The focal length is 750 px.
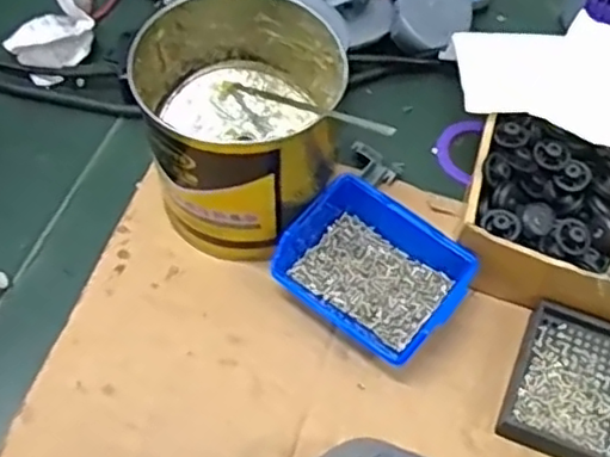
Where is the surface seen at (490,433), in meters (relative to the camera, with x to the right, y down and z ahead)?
(0.113, 0.125, 0.445)

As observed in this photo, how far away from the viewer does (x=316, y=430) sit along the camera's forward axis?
0.45m

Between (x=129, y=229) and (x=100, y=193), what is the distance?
1.30 inches

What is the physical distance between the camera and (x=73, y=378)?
460 millimetres

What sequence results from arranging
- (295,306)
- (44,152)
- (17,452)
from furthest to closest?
1. (44,152)
2. (295,306)
3. (17,452)

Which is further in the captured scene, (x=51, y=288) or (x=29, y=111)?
(x=29, y=111)

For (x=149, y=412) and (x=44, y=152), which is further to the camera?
(x=44, y=152)

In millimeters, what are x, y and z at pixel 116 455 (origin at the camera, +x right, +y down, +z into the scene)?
(-107, 130, 438)

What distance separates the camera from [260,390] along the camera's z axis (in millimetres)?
455

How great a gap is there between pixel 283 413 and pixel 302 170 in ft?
0.48

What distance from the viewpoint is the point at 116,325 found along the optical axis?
47.8 cm

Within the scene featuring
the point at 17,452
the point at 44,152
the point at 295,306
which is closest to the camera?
the point at 17,452

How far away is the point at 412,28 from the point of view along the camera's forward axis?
0.58 m

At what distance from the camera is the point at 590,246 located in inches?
17.80

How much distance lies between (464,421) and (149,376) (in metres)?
0.19

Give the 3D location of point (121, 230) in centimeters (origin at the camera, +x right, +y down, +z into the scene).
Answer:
(-12.0, 0.2, 51.0)

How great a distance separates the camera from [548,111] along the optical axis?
475 millimetres

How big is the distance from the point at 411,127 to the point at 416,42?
70 mm

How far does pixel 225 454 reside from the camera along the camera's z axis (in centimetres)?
43.4

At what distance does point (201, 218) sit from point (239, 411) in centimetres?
12.0

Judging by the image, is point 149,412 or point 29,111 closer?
point 149,412

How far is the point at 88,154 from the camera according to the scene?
543mm

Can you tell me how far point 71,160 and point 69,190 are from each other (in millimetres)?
25
